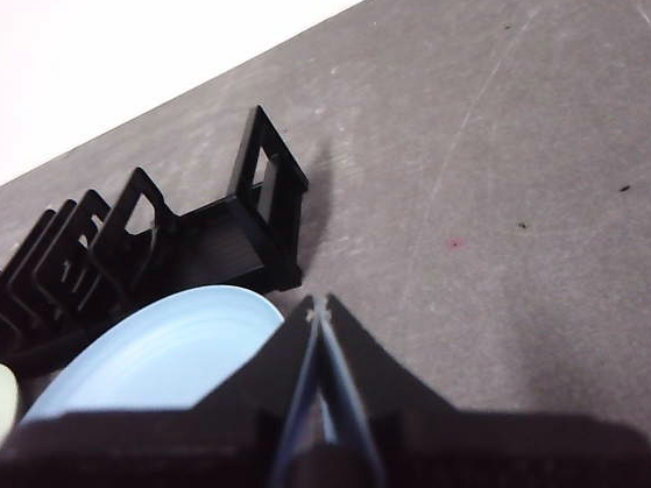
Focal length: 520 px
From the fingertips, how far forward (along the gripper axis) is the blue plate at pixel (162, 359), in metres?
Approx. 0.161m.
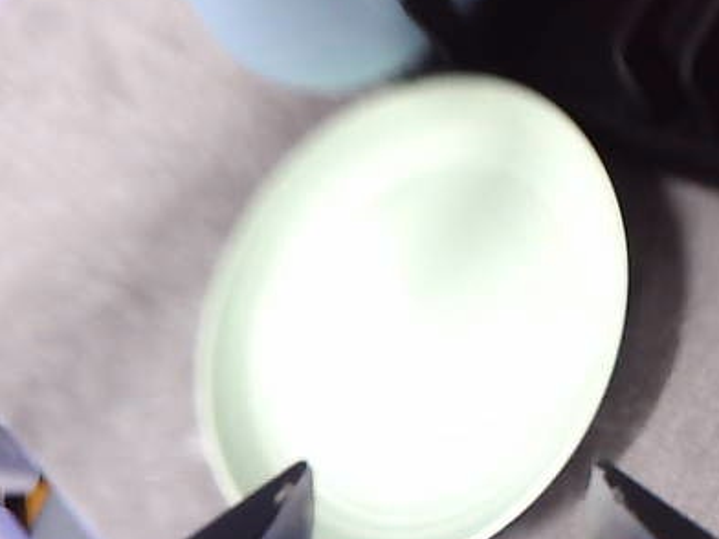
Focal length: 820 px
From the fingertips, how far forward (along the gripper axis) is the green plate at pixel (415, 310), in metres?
Approx. 0.211m.
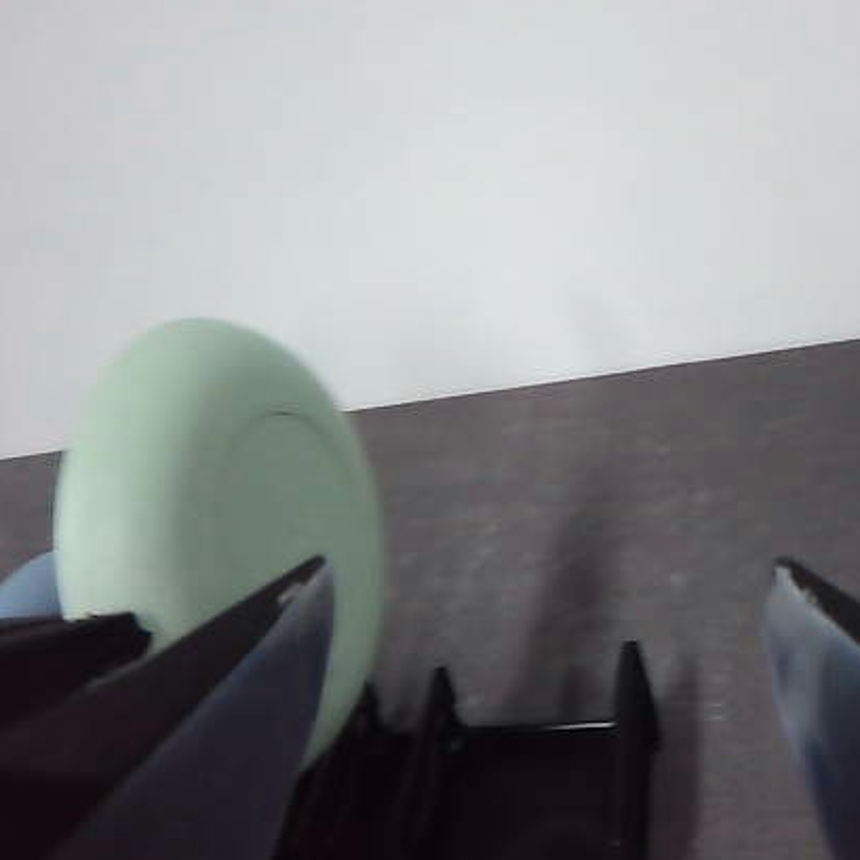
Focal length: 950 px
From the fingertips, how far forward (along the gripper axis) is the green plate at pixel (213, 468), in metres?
Approx. 0.217m.
